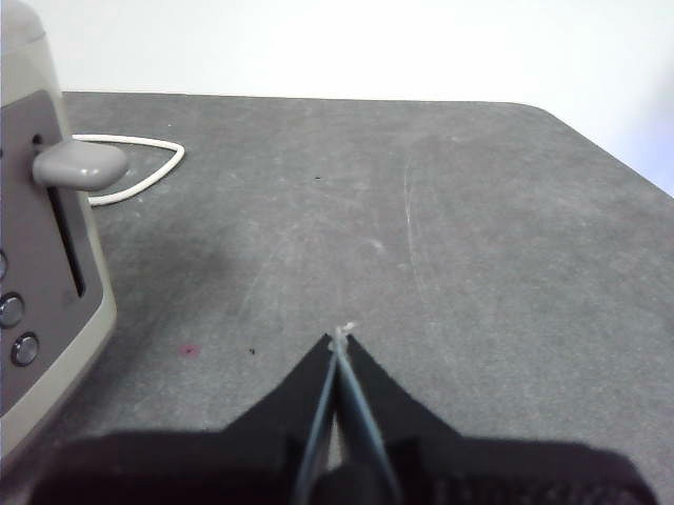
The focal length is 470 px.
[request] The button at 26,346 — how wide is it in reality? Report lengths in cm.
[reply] 1.1 cm.
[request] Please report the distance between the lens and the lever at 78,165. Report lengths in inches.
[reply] 7.3 in.
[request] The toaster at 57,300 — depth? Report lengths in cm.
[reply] 21.0 cm.
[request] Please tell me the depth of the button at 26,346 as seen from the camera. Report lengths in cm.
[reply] 19.3 cm.
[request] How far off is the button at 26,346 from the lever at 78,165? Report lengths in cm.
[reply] 7.7 cm.
